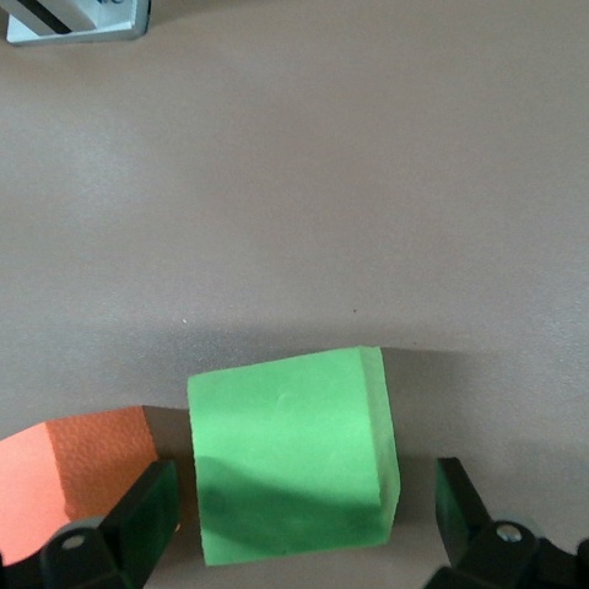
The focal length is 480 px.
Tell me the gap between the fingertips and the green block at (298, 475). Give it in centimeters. about 2.2cm
